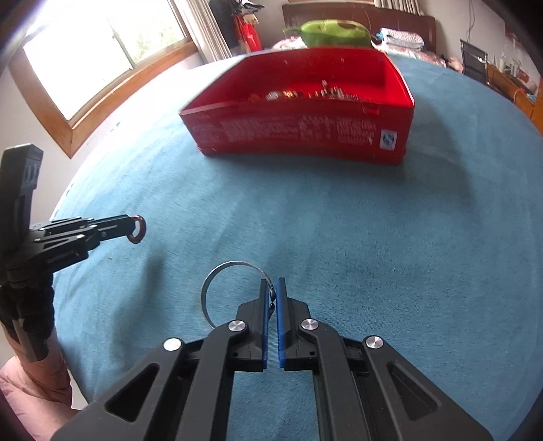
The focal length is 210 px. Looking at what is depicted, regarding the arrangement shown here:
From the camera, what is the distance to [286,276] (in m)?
0.150

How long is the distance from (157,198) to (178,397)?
233mm

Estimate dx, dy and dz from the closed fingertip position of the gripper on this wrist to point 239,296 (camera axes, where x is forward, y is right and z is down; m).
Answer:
(0.021, -0.025, 0.012)

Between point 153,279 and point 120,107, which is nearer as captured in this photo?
point 153,279

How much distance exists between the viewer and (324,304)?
13.4 centimetres

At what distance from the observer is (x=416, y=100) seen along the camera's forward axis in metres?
0.220

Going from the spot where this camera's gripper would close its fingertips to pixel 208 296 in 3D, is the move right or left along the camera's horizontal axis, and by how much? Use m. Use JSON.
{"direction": "left", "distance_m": 0.051}

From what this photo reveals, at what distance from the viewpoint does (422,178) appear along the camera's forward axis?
0.159 metres

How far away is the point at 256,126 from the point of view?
0.187m

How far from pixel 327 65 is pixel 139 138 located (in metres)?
0.406

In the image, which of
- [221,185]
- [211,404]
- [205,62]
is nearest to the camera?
[211,404]

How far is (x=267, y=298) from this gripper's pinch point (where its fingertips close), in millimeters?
26

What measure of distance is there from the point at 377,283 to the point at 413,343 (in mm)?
54

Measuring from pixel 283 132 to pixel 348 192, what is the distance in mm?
83

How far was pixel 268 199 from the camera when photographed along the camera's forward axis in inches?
7.37

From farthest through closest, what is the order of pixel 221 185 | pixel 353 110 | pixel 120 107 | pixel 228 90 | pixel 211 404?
pixel 120 107
pixel 228 90
pixel 221 185
pixel 353 110
pixel 211 404

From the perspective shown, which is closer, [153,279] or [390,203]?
[390,203]

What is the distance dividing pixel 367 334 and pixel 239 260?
11.1 cm

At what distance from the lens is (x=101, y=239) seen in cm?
14.9

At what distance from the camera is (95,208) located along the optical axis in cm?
27.9

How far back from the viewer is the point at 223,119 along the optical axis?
18.9cm

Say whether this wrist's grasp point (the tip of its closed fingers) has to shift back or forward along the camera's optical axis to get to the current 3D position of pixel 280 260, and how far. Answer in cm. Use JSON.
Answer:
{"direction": "forward", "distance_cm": 2.8}

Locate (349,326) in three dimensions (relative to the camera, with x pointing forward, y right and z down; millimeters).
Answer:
(123, 53, 64)

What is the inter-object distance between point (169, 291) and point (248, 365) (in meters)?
0.131

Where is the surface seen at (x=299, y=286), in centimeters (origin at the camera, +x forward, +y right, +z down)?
(14.4, 2.1, 3.9)

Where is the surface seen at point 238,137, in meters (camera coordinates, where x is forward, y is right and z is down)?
(0.207, -0.035, -0.101)

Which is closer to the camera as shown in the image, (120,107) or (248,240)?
(248,240)
